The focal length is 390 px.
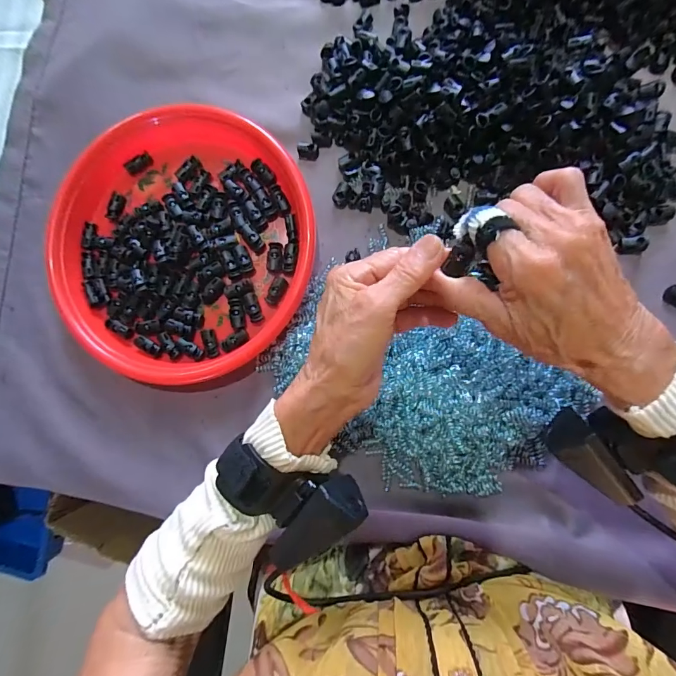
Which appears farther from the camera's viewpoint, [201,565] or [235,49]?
[235,49]

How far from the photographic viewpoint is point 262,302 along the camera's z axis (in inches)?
14.78

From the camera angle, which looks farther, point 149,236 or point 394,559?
point 149,236

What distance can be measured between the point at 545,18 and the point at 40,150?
508mm

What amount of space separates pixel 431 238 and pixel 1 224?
1.480 ft

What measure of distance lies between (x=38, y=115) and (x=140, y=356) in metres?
0.28

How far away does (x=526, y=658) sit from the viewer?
0.729ft

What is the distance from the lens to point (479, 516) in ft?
1.12

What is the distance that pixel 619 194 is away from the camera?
0.34 meters

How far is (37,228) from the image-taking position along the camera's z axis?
16.33 inches

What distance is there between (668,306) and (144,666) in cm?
46.8

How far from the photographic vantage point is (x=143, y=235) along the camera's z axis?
1.259 feet

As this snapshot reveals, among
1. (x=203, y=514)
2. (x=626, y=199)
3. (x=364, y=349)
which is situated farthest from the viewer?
(x=626, y=199)

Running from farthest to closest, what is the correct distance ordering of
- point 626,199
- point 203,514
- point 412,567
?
1. point 626,199
2. point 412,567
3. point 203,514

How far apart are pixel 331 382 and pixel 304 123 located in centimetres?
28.9

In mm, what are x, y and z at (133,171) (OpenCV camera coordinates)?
(-207, -168, 398)

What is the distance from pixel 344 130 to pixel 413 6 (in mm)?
141

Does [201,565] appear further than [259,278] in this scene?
No

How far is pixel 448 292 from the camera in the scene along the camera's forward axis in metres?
0.23

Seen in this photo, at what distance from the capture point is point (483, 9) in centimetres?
36.0

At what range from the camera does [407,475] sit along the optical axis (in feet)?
1.16

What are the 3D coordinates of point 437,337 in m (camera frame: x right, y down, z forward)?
(0.086, -0.001, 0.340)

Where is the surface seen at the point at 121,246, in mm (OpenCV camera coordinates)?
(-213, -90, 388)
